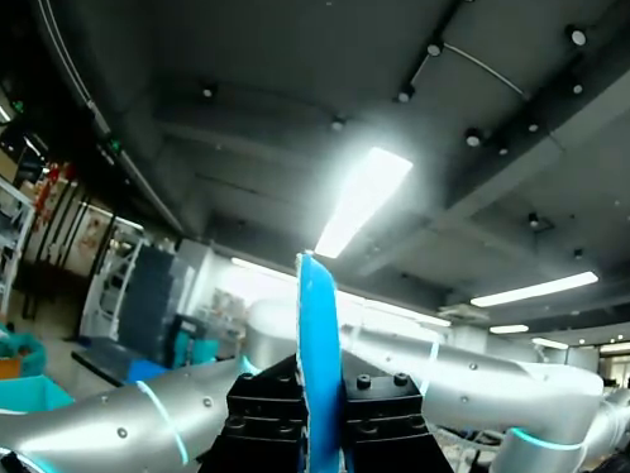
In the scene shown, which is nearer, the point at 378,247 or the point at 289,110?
the point at 289,110

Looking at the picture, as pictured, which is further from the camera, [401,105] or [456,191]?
[456,191]

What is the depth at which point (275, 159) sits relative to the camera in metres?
2.67

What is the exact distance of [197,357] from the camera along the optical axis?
1638 millimetres

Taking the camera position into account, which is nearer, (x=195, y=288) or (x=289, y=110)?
(x=289, y=110)

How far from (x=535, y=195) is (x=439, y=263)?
1.88 meters

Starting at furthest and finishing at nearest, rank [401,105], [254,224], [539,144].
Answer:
[254,224]
[401,105]
[539,144]

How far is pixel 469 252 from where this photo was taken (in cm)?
309.1

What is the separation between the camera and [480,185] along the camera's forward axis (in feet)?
6.31

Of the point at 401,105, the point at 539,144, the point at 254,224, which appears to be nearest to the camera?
the point at 539,144

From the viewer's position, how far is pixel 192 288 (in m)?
4.44

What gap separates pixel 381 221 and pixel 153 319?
109.70 inches

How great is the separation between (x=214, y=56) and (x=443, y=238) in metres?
3.17

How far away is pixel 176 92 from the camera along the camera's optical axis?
7.501 ft

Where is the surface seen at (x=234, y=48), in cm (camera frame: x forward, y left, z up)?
(171.5, 66.0, 154.1)

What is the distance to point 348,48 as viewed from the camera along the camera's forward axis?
1545mm

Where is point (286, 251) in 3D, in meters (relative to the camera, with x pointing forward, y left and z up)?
(4.636, 0.493, -0.251)

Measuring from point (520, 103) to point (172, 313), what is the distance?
2943 mm

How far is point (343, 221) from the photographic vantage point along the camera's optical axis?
2485mm

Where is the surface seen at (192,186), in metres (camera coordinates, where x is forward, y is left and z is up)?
(3.846, 1.909, 0.806)

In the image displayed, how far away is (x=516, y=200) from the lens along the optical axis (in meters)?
2.26

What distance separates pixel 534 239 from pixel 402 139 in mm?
2187

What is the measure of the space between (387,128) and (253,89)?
124.8cm
